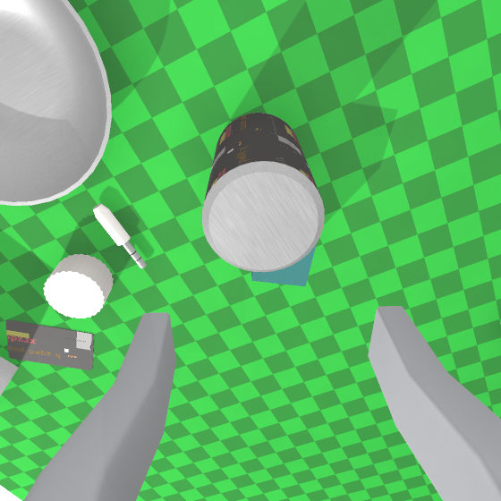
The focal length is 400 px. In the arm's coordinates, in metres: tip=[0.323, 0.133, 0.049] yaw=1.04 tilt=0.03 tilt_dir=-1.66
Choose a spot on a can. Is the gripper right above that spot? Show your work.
Can: pixel (261, 196)
Spot straight below the gripper: (263, 220)
Offset right in the image ≈ 0.000 m
Offset up in the image ≈ 0.014 m
Image right, in the arm's axes = (cos(yaw), sin(yaw)) = (cos(1.04), sin(1.04)) = (0.506, 0.862)
Image up, in the arm's axes = (-sin(yaw), cos(yaw)) = (-0.862, 0.506)
Move = offset right × image right + offset up × image up = 0.000 × (0.506, 0.862) + 0.014 × (-0.862, 0.506) = (-0.012, 0.007) m
Goal = tip + move = (0.323, 0.133) + (-0.012, 0.007) = (0.311, 0.140) m
Length of the move = √((-0.012)² + 0.007²) = 0.014 m
Lined up (within 0.02 m)? 0.014 < 0.02, so yes
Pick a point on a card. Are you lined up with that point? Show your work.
Card: pixel (49, 344)
Spot straight below the gripper: (263, 220)
Offset right in the image ≈ -0.216 m
Offset up in the image ≈ -0.200 m
Image right, in the arm's axes = (cos(yaw), sin(yaw)) = (cos(1.04), sin(1.04)) = (0.506, 0.862)
Image up, in the arm's axes = (-sin(yaw), cos(yaw)) = (-0.862, 0.506)
Move = offset right × image right + offset up × image up = -0.216 × (0.506, 0.862) + (-0.200) × (-0.862, 0.506) = (0.063, -0.287) m
Goal = tip + move = (0.323, 0.133) + (0.063, -0.287) = (0.386, -0.154) m
Length of the move = √(0.063² + (-0.287)²) = 0.294 m
Lined up (within 0.02 m)? 0.294 ≥ 0.02, so no
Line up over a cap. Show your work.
Cap: pixel (79, 286)
Spot straight below the gripper: (263, 220)
Offset right in the image ≈ -0.155 m
Offset up in the image ≈ -0.107 m
Image right, in the arm's axes = (cos(yaw), sin(yaw)) = (cos(1.04), sin(1.04)) = (0.506, 0.862)
Image up, in the arm's axes = (-sin(yaw), cos(yaw)) = (-0.862, 0.506)
Move = offset right × image right + offset up × image up = -0.155 × (0.506, 0.862) + (-0.107) × (-0.862, 0.506) = (0.014, -0.188) m
Goal = tip + move = (0.323, 0.133) + (0.014, -0.188) = (0.337, -0.055) m
Length of the move = √(0.014² + (-0.188)²) = 0.189 m
Lined up before moving (within 0.02 m)? 0.189 ≥ 0.02, so no
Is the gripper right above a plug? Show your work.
Plug: pixel (116, 232)
Spot straight below the gripper: (263, 220)
Offset right in the image ≈ -0.119 m
Offset up in the image ≈ -0.063 m
Image right, in the arm's axes = (cos(yaw), sin(yaw)) = (cos(1.04), sin(1.04)) = (0.506, 0.862)
Image up, in the arm's axes = (-sin(yaw), cos(yaw)) = (-0.862, 0.506)
Move = offset right × image right + offset up × image up = -0.119 × (0.506, 0.862) + (-0.063) × (-0.862, 0.506) = (-0.006, -0.134) m
Goal = tip + move = (0.323, 0.133) + (-0.006, -0.134) = (0.317, -0.001) m
Length of the move = √((-0.006)² + (-0.134)²) = 0.134 m
Lined up (within 0.02 m)? 0.134 ≥ 0.02, so no
